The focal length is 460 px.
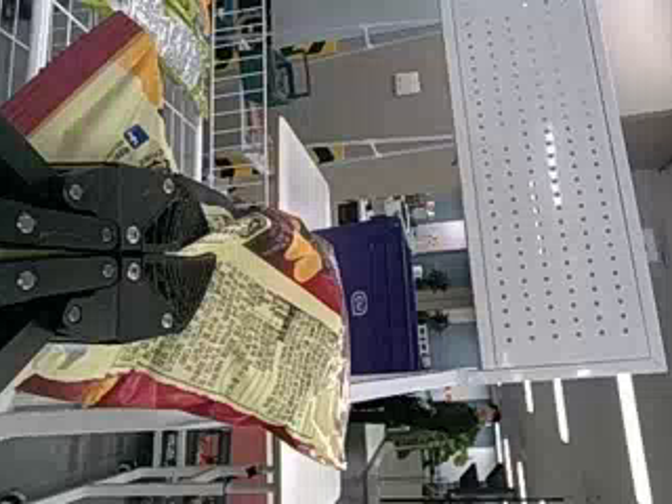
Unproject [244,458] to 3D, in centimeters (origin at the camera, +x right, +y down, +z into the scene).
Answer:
(-36.1, 82.8, 184.6)

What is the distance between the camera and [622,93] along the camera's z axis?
2.090 m

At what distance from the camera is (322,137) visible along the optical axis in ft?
7.978

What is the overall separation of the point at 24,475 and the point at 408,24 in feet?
8.234

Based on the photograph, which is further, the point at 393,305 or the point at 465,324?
the point at 465,324

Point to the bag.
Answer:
(261, 347)

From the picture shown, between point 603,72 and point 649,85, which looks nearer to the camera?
point 603,72

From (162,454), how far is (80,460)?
1.135 feet

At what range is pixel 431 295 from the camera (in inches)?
419.09

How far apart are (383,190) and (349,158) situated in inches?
22.61

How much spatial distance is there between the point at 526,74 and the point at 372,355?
0.931 metres

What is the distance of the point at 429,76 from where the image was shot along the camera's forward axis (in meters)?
2.365

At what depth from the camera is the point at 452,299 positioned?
34.613ft

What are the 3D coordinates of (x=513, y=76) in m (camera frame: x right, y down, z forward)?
(0.222, -0.219, 0.552)

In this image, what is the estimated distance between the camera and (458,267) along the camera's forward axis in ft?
34.093

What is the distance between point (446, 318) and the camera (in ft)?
35.585

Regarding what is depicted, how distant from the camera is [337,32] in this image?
260.7 cm

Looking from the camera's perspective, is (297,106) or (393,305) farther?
(297,106)
